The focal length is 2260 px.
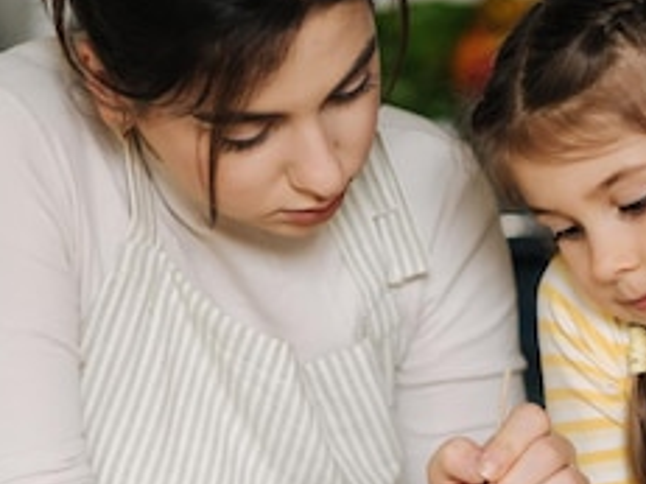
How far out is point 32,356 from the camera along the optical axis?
4.89 feet

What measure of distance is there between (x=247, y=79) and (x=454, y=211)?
1.09ft

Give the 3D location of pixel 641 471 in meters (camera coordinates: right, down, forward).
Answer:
(0.22, 0.16, 1.53)

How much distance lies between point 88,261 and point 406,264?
0.81 feet

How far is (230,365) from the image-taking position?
1631 mm

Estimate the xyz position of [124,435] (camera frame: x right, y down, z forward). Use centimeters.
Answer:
(-14, 13, 158)

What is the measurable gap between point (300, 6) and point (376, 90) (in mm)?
91

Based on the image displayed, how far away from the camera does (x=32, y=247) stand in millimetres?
1530

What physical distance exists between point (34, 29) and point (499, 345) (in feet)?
6.06

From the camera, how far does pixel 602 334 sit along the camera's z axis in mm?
1576

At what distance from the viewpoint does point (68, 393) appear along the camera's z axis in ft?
4.95

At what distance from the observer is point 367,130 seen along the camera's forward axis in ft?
4.90

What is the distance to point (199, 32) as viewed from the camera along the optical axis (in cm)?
144

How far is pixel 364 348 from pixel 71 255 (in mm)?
237

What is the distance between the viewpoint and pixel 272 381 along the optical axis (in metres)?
1.63

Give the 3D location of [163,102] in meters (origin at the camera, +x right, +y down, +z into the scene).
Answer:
(-0.10, -0.09, 1.49)

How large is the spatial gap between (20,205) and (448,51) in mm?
1670

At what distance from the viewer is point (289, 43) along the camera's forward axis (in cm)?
144
